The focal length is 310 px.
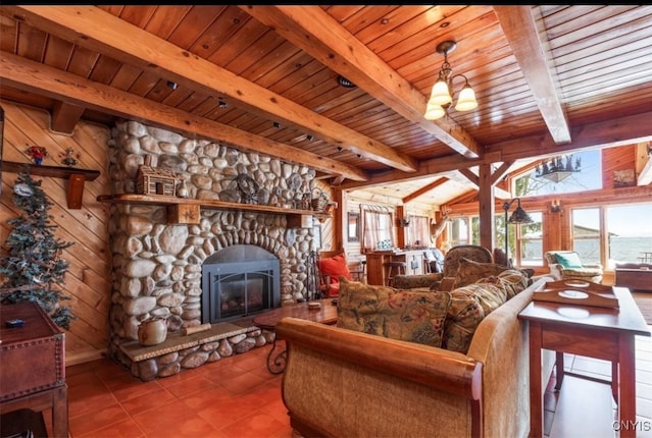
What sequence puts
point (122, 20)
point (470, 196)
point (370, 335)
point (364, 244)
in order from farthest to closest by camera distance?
point (470, 196) → point (364, 244) → point (122, 20) → point (370, 335)

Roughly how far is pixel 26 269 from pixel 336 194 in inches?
180

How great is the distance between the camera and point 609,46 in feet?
6.78

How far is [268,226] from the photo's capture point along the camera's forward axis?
4224 mm

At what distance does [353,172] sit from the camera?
17.7 ft

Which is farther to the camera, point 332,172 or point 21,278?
point 332,172

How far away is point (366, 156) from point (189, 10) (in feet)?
8.73

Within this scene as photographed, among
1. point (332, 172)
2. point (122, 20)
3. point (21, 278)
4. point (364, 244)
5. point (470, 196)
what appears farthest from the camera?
point (470, 196)

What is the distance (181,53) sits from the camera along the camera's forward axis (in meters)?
2.06

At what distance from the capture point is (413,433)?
1.36 meters

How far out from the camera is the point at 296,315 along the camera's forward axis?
2934 millimetres

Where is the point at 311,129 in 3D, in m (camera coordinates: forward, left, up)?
(3.11, 0.14, 0.89)

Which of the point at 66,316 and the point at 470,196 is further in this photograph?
the point at 470,196

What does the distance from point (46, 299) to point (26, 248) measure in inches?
17.4

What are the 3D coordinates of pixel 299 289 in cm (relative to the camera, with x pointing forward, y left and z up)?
(453, 38, -103)

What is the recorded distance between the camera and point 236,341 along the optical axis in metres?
3.35

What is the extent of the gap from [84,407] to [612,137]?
5.40m

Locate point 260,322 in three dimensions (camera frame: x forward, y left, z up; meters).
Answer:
(2.68, 0.56, -0.89)

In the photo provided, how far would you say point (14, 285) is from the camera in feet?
7.91

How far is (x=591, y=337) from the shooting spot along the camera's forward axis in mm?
1547

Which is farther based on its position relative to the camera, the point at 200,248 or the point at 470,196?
the point at 470,196

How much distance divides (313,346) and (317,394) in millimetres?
282

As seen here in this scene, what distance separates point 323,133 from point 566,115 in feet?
8.37
